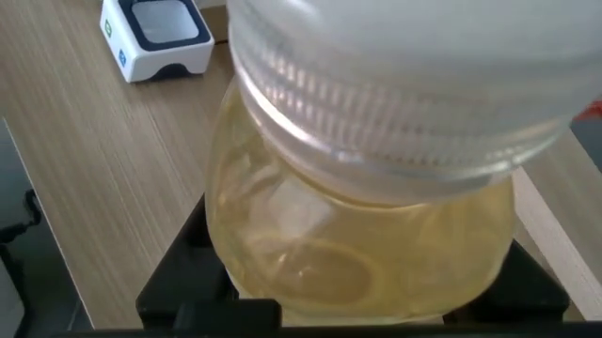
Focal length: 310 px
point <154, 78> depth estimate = 40cm
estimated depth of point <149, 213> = 35cm
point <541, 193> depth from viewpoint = 30cm
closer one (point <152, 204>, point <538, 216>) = point <538, 216>
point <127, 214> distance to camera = 34cm
